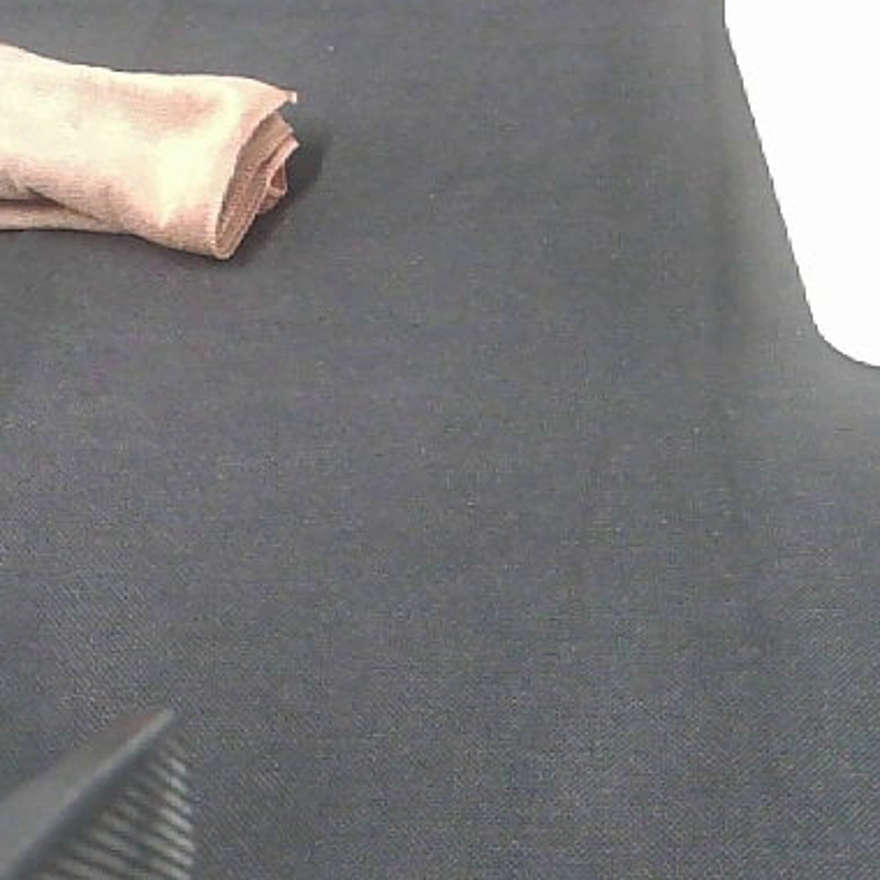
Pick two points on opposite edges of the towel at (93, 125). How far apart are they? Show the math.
Physical size ≈ 7.9 cm
Endpoints: (83, 231), (99, 67)
Size in the image = √((99 - 83)² + (231 - 67)²) = 165 px
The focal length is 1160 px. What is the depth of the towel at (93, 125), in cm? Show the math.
Depth = focal length × physical size / size in the image = 1160 × 7.9 / 165 = 55.5 cm
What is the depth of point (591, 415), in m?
0.460
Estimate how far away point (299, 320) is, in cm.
49.3
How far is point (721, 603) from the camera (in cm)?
40.5
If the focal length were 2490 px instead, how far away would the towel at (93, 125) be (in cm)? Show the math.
Depth = focal length × physical size / size in the image = 2490 × 7.9 / 165 = 119.2 cm
